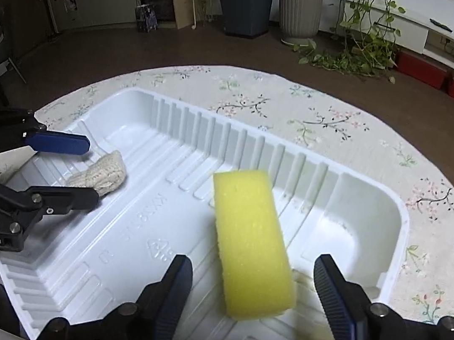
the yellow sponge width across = 2 centimetres
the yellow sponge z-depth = 8 centimetres
